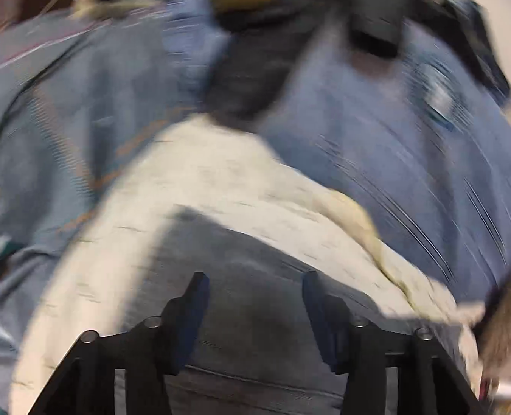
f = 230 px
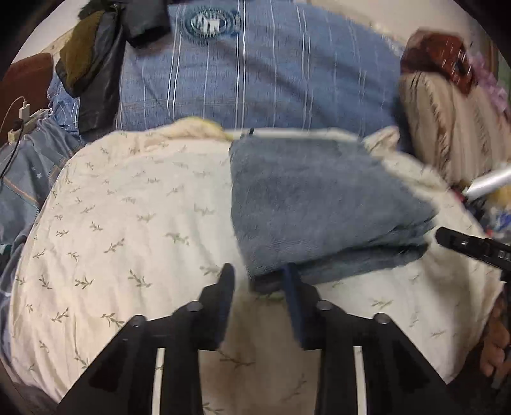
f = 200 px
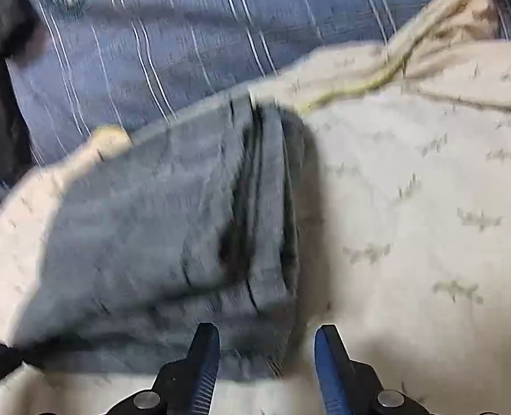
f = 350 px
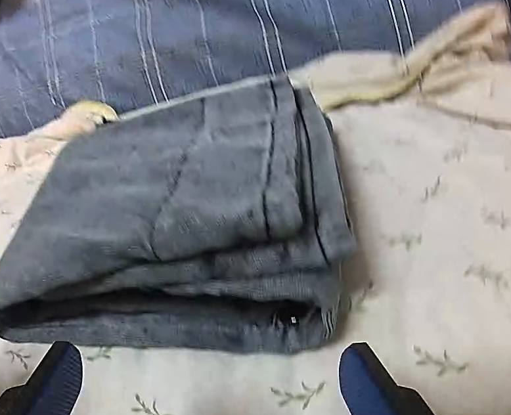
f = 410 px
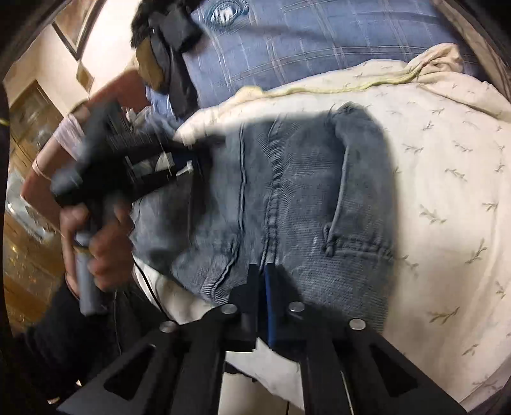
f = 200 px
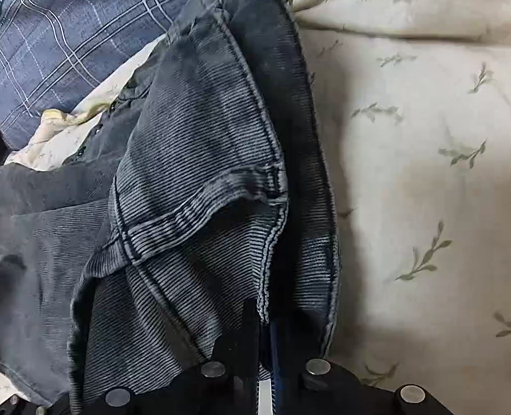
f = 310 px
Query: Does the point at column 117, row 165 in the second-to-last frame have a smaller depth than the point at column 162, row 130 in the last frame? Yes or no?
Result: No.
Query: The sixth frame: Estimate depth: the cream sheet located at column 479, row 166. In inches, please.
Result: 4.1 in.
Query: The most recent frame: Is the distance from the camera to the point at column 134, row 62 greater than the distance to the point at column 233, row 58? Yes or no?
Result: Yes.
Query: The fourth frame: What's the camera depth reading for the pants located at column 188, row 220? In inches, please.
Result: 6.5 in.
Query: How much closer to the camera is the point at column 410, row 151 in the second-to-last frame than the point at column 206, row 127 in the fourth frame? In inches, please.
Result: 4.8 in.
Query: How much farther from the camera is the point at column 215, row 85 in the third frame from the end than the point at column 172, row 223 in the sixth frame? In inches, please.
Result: 15.1 in.
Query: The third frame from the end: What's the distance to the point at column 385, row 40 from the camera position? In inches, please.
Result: 16.6 in.
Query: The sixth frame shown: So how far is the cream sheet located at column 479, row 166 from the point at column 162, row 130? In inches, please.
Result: 5.1 in.
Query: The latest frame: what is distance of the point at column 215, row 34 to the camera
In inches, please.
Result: 4.2 in.
